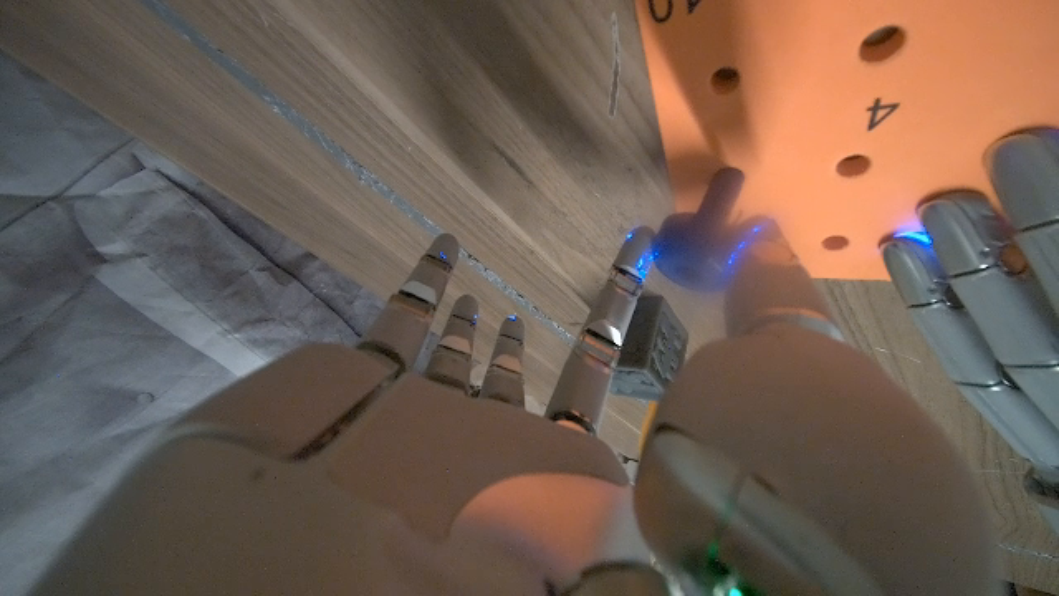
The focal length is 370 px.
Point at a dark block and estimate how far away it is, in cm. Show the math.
Location: (654, 350)
Edges: (639, 397), (668, 306)
Size in pixels = sqrt((668 - 639)^2 + (397 - 306)^2) = 96 px
Real size ≈ 6.3 cm
Depth = focal length * real size / size in pixels = 370 * 6.3 / 96 = 24.3 cm
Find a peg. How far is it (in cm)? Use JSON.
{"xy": [712, 247], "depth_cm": 12.7}
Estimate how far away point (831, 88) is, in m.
0.11
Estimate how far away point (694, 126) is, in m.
0.14
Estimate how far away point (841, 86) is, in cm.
11.0
